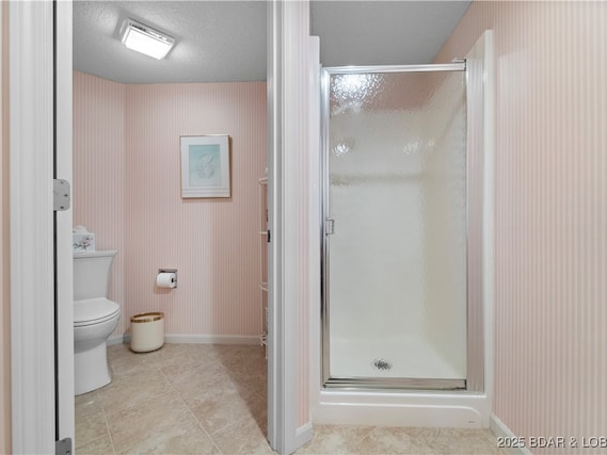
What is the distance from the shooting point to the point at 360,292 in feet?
5.47

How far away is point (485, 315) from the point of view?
1.38 meters

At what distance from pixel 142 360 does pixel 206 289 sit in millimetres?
686

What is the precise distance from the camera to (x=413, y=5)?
158cm

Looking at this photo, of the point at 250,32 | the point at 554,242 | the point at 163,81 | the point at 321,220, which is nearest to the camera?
the point at 554,242

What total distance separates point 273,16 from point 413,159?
41.0 inches

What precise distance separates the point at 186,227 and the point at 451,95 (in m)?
2.23

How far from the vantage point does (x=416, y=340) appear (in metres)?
1.65

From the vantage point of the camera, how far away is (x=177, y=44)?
1.92 meters

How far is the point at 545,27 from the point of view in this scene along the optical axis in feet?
3.38

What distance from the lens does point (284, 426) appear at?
1194 millimetres

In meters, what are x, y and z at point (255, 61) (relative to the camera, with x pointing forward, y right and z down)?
(2.12, -0.37, -1.29)

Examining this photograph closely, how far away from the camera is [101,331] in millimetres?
1752

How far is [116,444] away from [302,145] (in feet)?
5.38

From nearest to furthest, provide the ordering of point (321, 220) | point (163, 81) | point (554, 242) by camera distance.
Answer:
point (554, 242) → point (321, 220) → point (163, 81)

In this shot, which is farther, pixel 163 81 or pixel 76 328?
pixel 163 81

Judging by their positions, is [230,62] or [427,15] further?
[230,62]

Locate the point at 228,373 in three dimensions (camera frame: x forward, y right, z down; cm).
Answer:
(193, -52, 102)

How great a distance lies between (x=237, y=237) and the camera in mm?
2449

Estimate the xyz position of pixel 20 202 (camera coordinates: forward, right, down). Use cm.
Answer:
(69, -70, -6)

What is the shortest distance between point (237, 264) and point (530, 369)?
2044mm

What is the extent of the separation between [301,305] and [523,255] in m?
0.99

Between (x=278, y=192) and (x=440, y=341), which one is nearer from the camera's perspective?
(x=278, y=192)
